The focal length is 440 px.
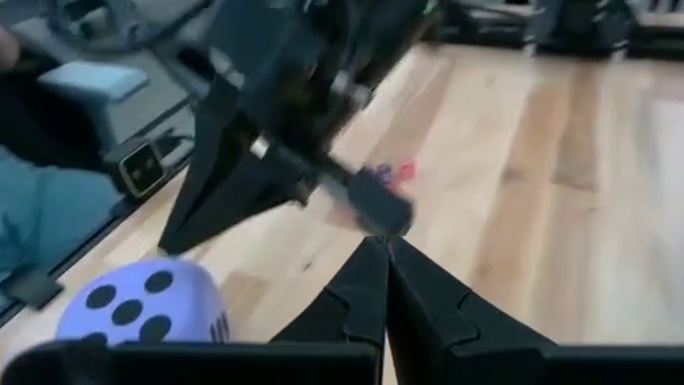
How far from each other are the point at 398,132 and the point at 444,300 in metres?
0.43

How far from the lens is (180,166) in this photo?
18.82 inches

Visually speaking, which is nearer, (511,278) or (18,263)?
(511,278)

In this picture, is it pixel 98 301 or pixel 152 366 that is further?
pixel 98 301

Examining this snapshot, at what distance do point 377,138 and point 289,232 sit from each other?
158 millimetres

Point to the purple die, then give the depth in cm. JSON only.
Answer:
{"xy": [146, 305], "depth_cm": 24.3}

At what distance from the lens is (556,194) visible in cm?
38.9

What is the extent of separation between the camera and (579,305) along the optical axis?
0.996 feet

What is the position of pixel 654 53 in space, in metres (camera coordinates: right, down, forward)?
(0.397, -0.176, 0.548)

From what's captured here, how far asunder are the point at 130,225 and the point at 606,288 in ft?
1.32

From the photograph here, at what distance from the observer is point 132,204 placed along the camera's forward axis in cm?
43.6

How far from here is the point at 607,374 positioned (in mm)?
35

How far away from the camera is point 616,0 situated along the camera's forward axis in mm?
550

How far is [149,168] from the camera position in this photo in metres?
0.44

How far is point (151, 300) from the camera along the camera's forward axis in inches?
9.67

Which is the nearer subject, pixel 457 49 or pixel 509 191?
pixel 509 191

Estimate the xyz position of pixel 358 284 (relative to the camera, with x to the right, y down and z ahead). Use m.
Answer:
(0.003, 0.016, 0.078)

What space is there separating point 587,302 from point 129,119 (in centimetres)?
81.8
